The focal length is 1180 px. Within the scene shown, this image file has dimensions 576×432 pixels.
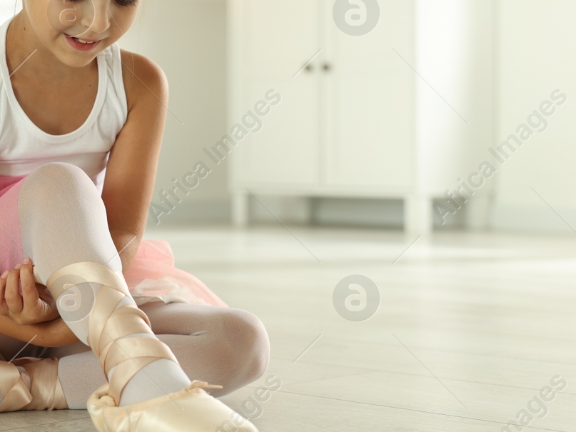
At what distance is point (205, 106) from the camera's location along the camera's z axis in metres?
4.99

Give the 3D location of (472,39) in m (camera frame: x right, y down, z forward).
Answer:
(0.68, -0.65, 4.39)

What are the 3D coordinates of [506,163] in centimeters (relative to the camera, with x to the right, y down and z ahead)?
(80, -20, 441)

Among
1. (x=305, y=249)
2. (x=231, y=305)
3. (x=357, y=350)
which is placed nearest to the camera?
(x=357, y=350)

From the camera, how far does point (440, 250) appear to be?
3.51m

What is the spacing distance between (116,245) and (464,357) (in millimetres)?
597

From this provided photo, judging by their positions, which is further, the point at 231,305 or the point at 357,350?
the point at 231,305

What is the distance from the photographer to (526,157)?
14.3ft

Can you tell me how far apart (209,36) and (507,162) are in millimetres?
1398

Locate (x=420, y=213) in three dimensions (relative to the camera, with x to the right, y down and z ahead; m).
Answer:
(0.46, -0.01, 4.19)

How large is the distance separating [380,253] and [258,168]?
4.29ft

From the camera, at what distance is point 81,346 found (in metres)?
1.36

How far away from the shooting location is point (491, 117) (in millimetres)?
4465

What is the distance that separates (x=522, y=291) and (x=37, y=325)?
1.50 meters

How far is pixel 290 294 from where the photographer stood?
2458mm

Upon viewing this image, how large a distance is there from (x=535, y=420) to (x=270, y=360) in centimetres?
47

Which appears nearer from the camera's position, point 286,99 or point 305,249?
point 305,249

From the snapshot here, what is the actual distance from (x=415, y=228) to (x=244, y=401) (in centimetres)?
285

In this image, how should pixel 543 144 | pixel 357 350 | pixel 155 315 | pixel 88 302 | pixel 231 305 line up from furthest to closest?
pixel 543 144 → pixel 231 305 → pixel 357 350 → pixel 155 315 → pixel 88 302

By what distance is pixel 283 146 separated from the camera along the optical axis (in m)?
4.53

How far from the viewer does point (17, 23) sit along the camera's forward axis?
140cm

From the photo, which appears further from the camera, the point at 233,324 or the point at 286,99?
the point at 286,99

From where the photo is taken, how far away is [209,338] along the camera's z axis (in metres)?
1.30
